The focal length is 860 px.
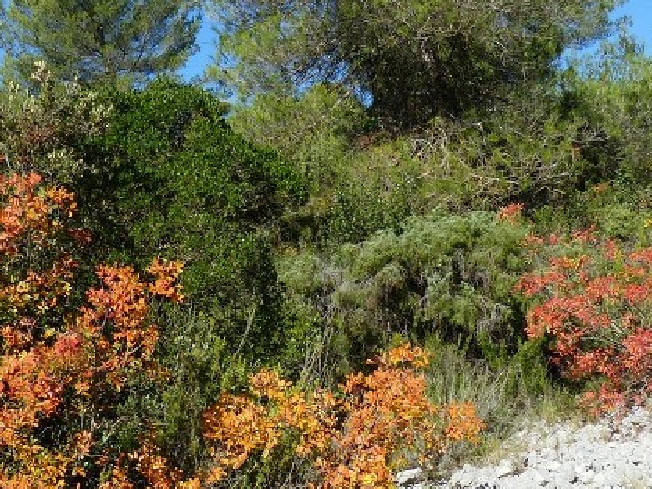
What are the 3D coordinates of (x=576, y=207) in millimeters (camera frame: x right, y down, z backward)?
(2559, -370, -9110)

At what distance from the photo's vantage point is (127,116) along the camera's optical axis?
231 inches

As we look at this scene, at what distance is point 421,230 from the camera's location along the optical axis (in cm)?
651

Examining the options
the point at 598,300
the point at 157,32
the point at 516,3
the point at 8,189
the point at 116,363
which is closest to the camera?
the point at 116,363

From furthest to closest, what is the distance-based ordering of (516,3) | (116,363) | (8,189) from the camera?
(516,3)
(8,189)
(116,363)

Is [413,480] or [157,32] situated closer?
[413,480]

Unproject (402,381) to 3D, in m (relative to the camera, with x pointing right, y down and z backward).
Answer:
(0.40, 0.74, -4.58)

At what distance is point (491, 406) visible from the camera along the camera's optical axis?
5.55 metres

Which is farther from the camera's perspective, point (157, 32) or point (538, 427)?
point (157, 32)

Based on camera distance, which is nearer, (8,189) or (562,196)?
(8,189)

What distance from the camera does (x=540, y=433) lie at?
205 inches

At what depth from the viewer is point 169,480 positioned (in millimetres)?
4059

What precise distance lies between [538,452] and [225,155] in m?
2.74

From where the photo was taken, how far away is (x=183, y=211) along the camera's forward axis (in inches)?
215

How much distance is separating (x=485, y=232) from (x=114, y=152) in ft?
9.13

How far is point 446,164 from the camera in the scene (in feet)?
29.5

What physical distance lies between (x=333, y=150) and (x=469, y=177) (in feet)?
4.86

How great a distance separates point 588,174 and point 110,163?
581 cm

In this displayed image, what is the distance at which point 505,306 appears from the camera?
632 cm

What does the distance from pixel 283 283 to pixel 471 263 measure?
56.8 inches

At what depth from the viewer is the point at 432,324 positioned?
651cm

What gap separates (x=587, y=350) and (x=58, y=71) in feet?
41.8

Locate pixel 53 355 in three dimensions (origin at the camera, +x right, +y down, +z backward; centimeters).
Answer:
(-129, 53, -393)
